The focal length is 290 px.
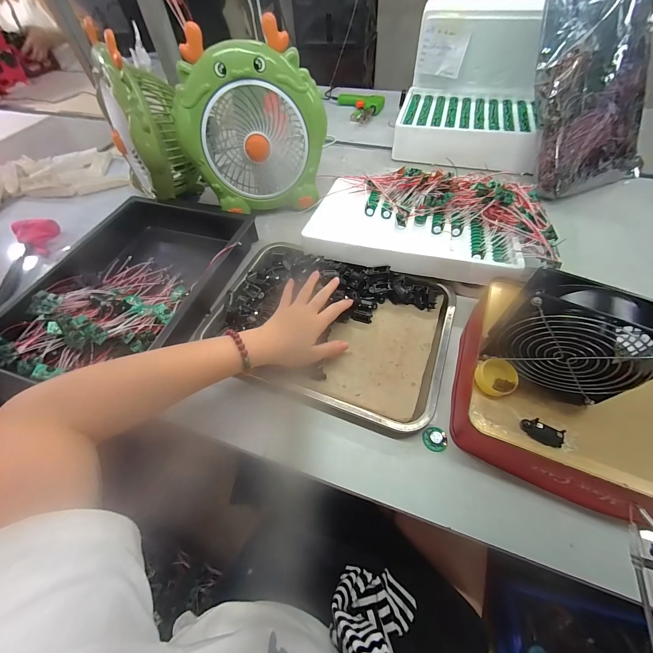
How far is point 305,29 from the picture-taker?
66.15 inches

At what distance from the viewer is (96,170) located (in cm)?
74.3

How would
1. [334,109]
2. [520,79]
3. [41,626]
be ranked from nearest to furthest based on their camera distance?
1. [41,626]
2. [520,79]
3. [334,109]

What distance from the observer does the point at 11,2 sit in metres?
1.273

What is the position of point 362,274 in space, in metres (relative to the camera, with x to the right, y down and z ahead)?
(0.060, -0.086, 0.474)

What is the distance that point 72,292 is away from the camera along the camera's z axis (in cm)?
45.5

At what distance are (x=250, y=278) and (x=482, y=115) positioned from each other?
27.71 inches

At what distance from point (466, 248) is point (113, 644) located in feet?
1.807

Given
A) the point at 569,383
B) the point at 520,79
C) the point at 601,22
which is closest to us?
the point at 569,383

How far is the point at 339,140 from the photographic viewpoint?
825 millimetres

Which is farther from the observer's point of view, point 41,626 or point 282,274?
point 282,274

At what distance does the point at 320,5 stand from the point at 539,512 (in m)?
2.399

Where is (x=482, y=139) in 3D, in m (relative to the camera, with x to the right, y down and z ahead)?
(0.354, -0.423, 0.652)

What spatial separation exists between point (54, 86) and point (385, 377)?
6.280 feet

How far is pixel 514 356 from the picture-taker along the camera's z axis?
0.310m

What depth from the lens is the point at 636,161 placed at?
0.624 m

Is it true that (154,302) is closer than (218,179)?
Yes

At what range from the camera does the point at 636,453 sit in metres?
0.360

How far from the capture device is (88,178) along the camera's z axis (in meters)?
0.722

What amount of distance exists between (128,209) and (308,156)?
371 millimetres

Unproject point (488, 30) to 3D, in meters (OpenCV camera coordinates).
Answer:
(0.370, -0.676, 0.657)

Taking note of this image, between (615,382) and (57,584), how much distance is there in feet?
1.425

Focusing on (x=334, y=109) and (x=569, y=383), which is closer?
(x=569, y=383)
